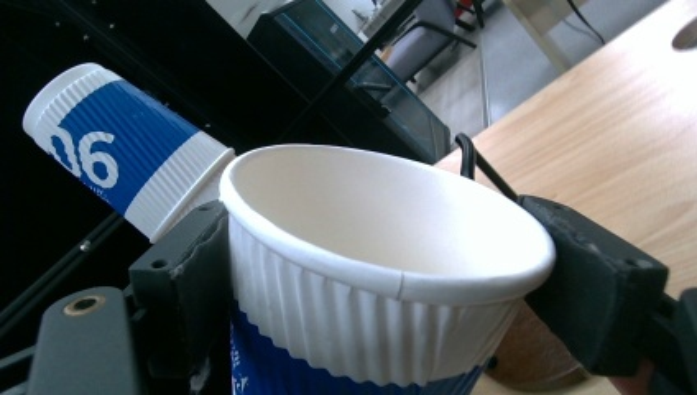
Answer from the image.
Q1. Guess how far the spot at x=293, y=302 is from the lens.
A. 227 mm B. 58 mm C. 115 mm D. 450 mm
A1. B

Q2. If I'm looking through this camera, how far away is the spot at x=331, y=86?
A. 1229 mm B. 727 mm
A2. A

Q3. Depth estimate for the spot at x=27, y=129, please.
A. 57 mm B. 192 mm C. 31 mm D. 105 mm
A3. B

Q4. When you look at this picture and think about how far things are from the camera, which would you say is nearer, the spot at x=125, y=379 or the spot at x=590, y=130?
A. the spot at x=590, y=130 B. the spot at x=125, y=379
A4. B

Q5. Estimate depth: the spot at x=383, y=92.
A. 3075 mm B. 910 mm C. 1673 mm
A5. C

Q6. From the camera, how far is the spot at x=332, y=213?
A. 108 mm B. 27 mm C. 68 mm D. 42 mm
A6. A

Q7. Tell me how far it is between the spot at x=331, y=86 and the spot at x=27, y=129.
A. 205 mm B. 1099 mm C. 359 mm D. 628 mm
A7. B

